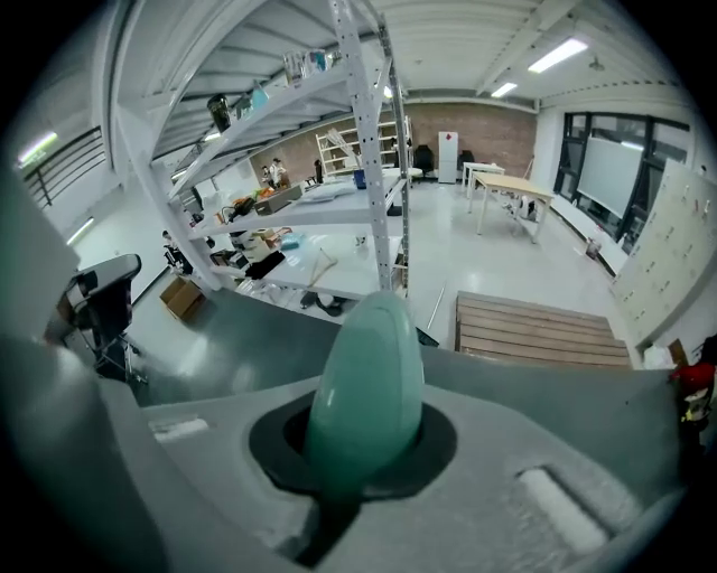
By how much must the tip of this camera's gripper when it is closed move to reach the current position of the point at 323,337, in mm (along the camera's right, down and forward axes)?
(-220, 267, 942)

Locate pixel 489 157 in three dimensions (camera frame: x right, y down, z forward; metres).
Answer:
(3.808, -3.820, 3.478)

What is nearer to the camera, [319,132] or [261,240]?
[261,240]

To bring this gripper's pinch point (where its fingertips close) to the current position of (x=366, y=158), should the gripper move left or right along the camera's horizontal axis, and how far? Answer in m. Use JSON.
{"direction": "right", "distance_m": 0.029}

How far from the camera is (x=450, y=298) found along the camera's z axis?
1449mm

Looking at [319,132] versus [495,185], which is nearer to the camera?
[495,185]

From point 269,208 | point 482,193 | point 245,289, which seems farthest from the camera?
point 482,193

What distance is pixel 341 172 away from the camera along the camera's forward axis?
15.808ft

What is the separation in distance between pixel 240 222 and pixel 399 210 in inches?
110.82

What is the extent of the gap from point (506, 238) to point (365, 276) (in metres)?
2.46

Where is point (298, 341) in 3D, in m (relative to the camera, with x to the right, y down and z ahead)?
(-0.396, 0.359, 1.054)

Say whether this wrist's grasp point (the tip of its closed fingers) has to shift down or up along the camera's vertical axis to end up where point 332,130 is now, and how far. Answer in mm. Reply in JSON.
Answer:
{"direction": "up", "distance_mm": 760}

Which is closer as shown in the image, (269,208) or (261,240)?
(269,208)

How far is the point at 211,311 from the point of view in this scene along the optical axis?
143.3cm

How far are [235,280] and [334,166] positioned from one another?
4.96m

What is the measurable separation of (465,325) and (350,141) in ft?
19.46

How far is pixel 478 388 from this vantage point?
2.167 ft

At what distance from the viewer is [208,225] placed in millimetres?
999

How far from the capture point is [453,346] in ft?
3.73

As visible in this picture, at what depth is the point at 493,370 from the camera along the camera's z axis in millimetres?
698

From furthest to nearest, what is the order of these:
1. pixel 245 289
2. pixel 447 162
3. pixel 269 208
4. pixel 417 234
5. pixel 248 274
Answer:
pixel 447 162, pixel 417 234, pixel 245 289, pixel 248 274, pixel 269 208

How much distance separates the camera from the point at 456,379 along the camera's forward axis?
72.2cm

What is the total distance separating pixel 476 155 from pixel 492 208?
2.56m

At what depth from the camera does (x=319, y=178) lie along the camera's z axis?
4.00m

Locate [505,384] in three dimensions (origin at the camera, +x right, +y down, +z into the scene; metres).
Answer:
(0.752, 0.496, 0.632)

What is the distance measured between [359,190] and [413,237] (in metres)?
1.78

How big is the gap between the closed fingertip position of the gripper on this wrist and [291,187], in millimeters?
938
